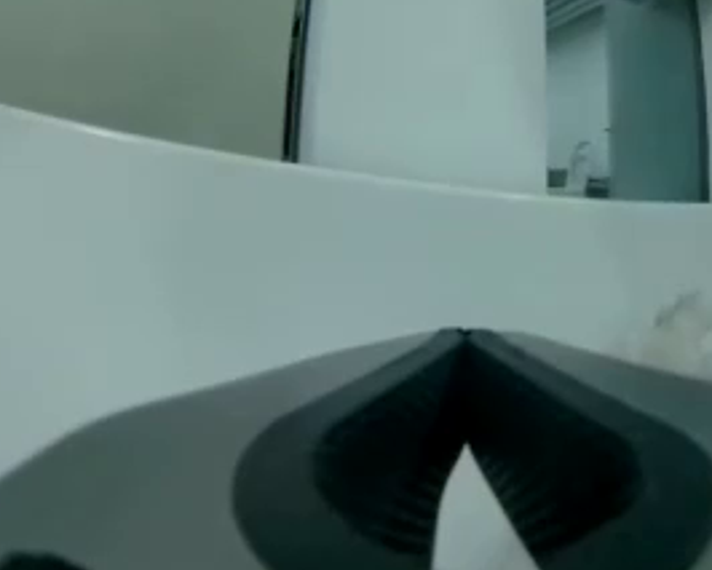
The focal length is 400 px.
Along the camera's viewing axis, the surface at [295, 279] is 246 millimeters out.
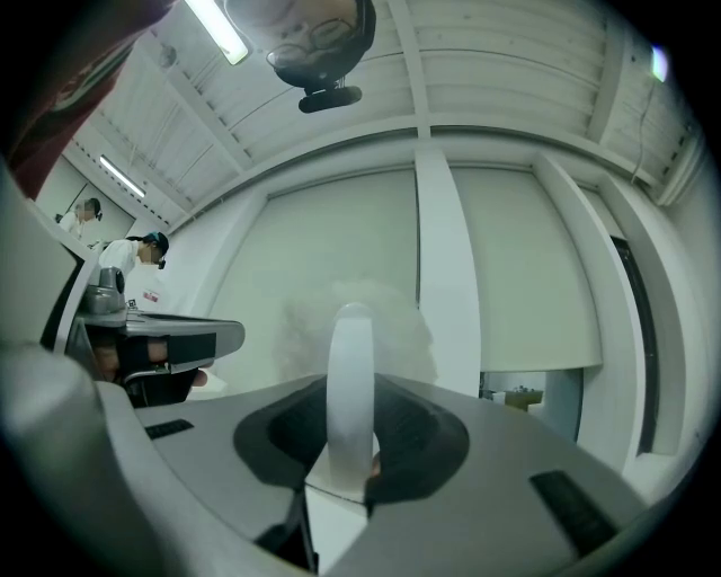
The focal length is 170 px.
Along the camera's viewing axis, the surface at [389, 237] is 938 millimeters out.
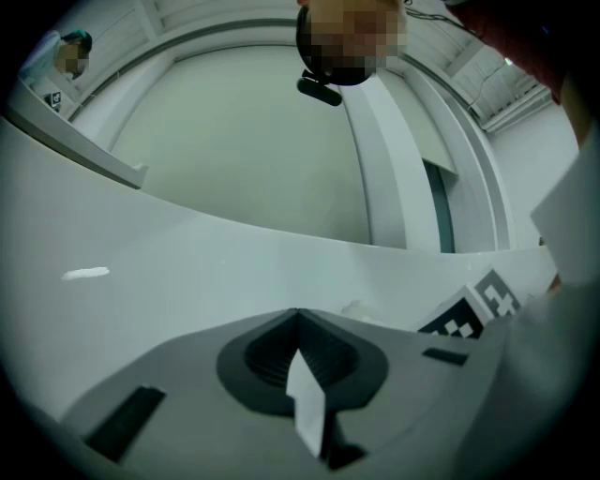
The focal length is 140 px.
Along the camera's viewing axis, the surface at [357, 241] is 549 millimeters out.
